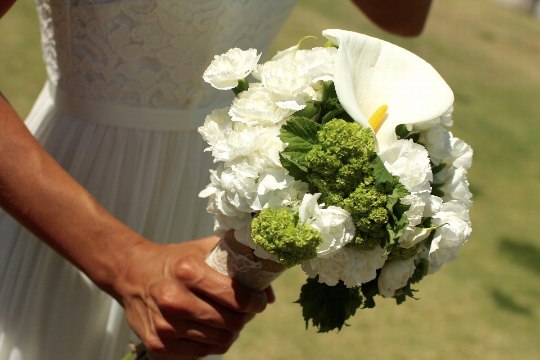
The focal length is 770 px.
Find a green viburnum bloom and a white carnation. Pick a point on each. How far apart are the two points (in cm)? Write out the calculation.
Green viburnum bloom: at (285, 236), depth ≈ 54.6 cm
White carnation: at (346, 266), depth ≈ 59.0 cm
Difference across the image ≈ 5.4 cm
Depth difference = 59.0 - 54.6 = 4.4 cm
Straight-line distance = √(difference across the image² + depth difference²) = √(5.4² + 4.4²) = 7.0 cm
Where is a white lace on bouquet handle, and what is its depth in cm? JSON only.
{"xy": [243, 263], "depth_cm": 65.4}
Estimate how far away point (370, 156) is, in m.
0.56
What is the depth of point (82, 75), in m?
0.76
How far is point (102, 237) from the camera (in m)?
0.66
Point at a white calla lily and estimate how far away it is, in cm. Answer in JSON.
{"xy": [385, 83], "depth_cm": 61.3}
